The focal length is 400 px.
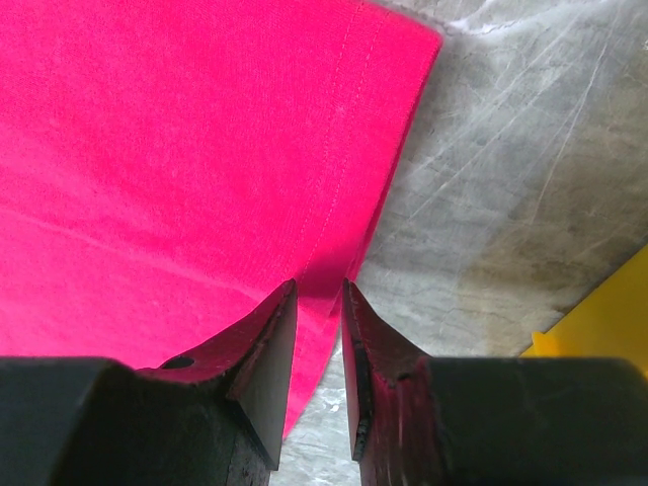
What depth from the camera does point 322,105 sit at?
0.411 ft

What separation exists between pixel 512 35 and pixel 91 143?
5.84 inches

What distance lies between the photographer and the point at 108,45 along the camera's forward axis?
12.6 centimetres

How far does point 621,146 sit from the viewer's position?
0.115 m

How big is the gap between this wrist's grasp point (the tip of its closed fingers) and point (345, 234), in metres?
0.024

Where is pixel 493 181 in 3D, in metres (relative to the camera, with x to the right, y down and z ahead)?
(0.053, -0.019, 0.130)

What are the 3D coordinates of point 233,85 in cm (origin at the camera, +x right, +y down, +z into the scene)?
(-3.1, -4.9, 12.6)

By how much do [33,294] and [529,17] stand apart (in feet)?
0.882

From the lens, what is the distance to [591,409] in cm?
3.1

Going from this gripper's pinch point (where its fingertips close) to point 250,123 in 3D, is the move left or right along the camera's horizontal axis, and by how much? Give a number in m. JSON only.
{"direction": "left", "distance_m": 0.022}

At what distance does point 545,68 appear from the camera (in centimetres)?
10.8

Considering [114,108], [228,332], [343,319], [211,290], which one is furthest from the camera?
[211,290]

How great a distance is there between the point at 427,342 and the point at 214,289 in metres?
0.104

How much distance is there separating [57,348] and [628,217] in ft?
1.020

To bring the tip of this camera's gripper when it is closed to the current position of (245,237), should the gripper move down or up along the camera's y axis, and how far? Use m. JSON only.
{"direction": "up", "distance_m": 0.020}

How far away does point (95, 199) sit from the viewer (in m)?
0.168

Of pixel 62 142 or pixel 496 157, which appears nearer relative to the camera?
pixel 496 157

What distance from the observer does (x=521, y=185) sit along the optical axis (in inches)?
5.08

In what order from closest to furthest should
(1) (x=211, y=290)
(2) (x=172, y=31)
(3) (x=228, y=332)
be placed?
1. (3) (x=228, y=332)
2. (2) (x=172, y=31)
3. (1) (x=211, y=290)

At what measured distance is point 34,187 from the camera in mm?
173

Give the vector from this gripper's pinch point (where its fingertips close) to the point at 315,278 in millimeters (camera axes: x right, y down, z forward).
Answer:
(-2, -3, 17)

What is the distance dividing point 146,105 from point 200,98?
0.022 metres

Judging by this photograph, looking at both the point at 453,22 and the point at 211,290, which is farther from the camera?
the point at 211,290

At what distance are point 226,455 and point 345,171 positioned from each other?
0.313 ft

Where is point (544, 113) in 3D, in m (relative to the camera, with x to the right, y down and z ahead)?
(0.062, -0.037, 0.115)

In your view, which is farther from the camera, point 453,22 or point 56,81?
point 56,81

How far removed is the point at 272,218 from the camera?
0.507 ft
